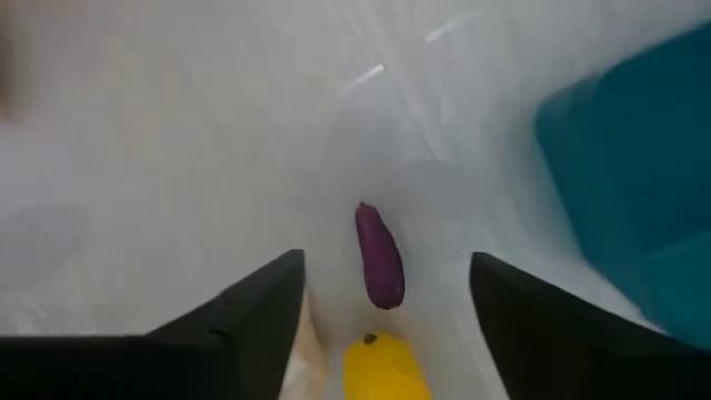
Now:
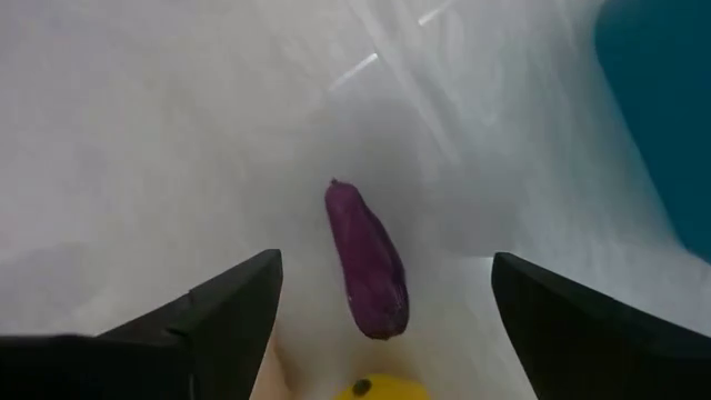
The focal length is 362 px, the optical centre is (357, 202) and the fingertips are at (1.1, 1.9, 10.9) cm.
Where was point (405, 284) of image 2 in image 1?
[403, 271]
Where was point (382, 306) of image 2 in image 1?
[388, 288]
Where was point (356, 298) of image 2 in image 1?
[370, 281]
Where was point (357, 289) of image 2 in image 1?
[371, 275]
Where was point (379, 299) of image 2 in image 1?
[386, 284]
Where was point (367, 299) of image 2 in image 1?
[378, 283]
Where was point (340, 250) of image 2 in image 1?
[362, 248]
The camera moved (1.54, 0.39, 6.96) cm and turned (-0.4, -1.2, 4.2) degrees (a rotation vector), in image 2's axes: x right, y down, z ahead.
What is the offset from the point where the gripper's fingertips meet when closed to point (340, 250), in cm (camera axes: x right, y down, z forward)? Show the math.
Same point in image 1: (362, 248)
Lens distortion: small
With the camera's turn undone = (362, 248) rotated by (0.4, 1.2, -4.2) degrees = (373, 245)
Parallax in x = 373 - 340 = 33 px
Pixels from centre = 373 - 357 = 16 px
Depth = (focal length · move right - pixels from centre · move ahead) / parallax = (362 · 1.54 - 16 · 6.96) / 33 = (557.48 - 111.36) / 33 = 446.12 / 33 = 13.5 cm
Right of the camera = (x - centre x) · depth / focal length = (340 - 357) · 13.5 / 362 = -0.6 cm
Down from the camera = (y - centre y) · depth / focal length = (250 - 202) · 13.5 / 362 = 1.8 cm
Offset = (right, down, depth) - fingertips = (-0.6, 1.8, 13.5) - (1.1, 1.9, 10.9) = (-1.7, -0.1, 2.6) cm
Would the fingertips close on that exact spot? no
